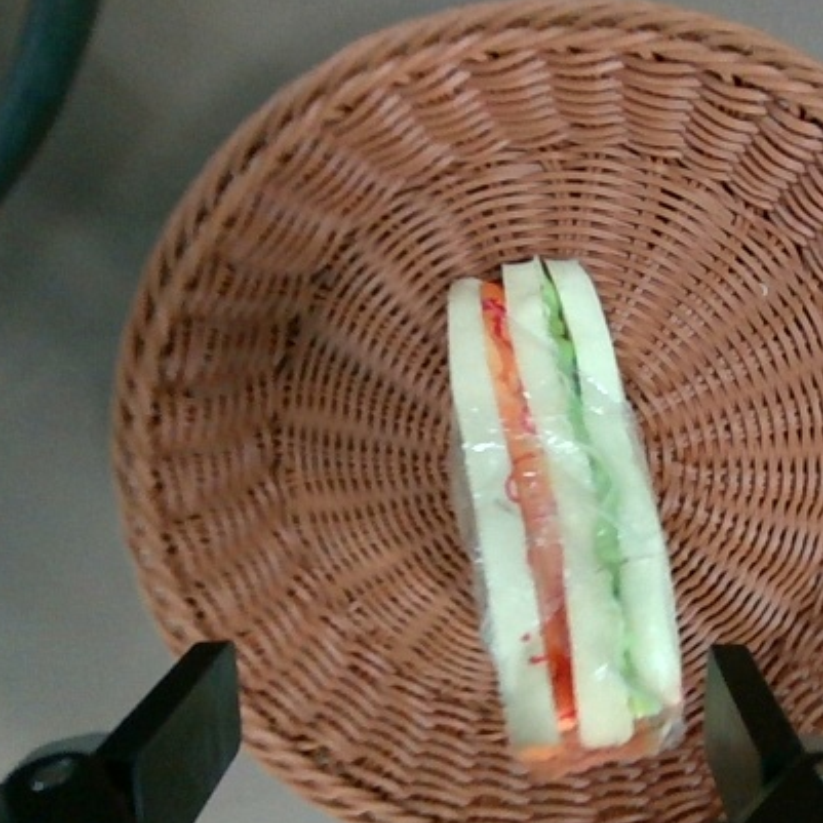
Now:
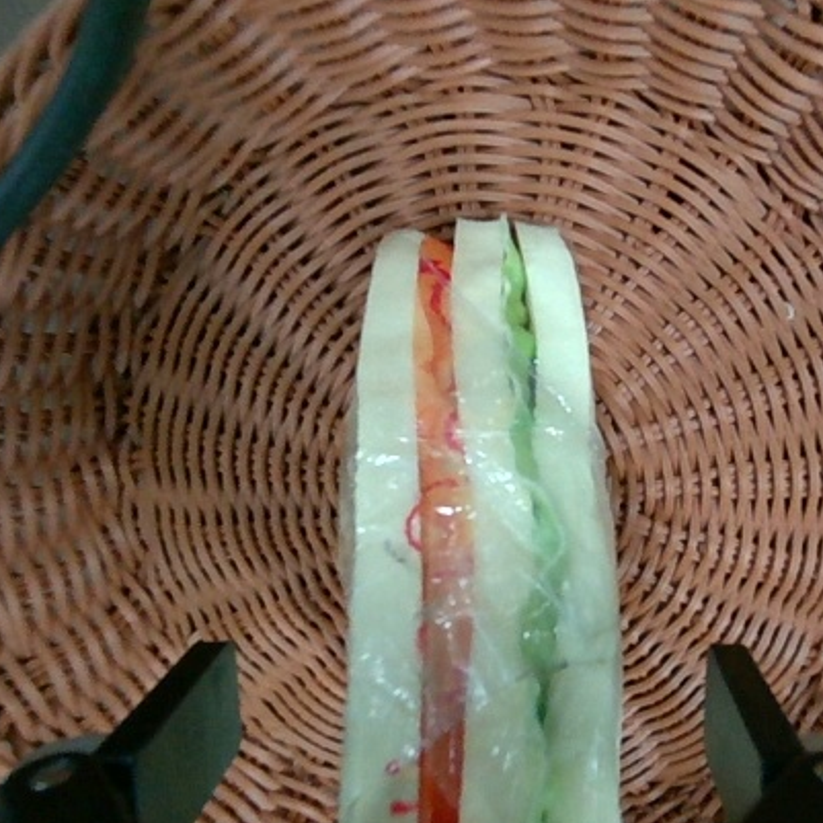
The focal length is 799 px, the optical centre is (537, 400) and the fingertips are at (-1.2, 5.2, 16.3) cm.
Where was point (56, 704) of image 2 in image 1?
[268, 663]
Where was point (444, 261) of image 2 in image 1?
[499, 299]
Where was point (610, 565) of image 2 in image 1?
[649, 493]
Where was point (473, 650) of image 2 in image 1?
[565, 560]
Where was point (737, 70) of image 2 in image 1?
[692, 122]
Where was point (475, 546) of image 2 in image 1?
[554, 494]
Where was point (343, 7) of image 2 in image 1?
[398, 129]
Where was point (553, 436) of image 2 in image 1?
[596, 412]
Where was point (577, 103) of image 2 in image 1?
[577, 160]
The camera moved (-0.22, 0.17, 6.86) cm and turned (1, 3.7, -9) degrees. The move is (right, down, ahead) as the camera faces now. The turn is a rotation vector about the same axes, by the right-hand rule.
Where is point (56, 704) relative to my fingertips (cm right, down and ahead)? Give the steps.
Same point in image 1: (268, 663)
Lens distortion: small
Without the rotation = (268, 663) rotated by (-1, -3.7, 9) degrees = (167, 635)
Parallax in x = 167 - 56 = 111 px
Pixels from centre = 167 - 537 = -370 px
Depth = (focal length * move right - pixels from centre * move ahead) / parallax = (799 * (-0.22) - (-370) * 6.86) / 111 = (-175.78 - (-2538.2)) / 111 = 2362.42 / 111 = 21.3 cm
Right of the camera ≈ -13.0 cm
Down from the camera ≈ 8.2 cm
From the fingertips = (right, down, depth) - fingertips = (-13.0, 8.2, 21.3) - (-1.2, 5.2, 16.3) = (-11.8, 3.0, 5.0) cm
Between the fingers? no
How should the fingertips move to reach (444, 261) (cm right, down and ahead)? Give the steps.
Same point in image 1: (499, 299)
Lens distortion: small
Without the rotation = (499, 299) rotated by (-1, -3.7, 9) degrees = (463, 304)
Parallax in y = 304 - 261 = 43 px
Pixels from centre = 304 - 400 = -96 px
Depth = (focal length * move down - pixels from centre * move ahead) / parallax = (799 * 0.17 - (-96) * 6.86) / 43 = (135.83 - (-658.56)) / 43 = 794.39 / 43 = 18.5 cm
Right of the camera = (x - centre x) * depth / focal length = (444 - 537) * 18.5 / 799 = -2.2 cm
Down from the camera = (y - centre y) * depth / focal length = (261 - 400) * 18.5 / 799 = -3.2 cm
From the fingertips = (right, down, depth) - fingertips = (-2.2, -3.2, 18.5) - (-1.2, 5.2, 16.3) = (-1.0, -8.4, 2.2) cm
Between the fingers? no
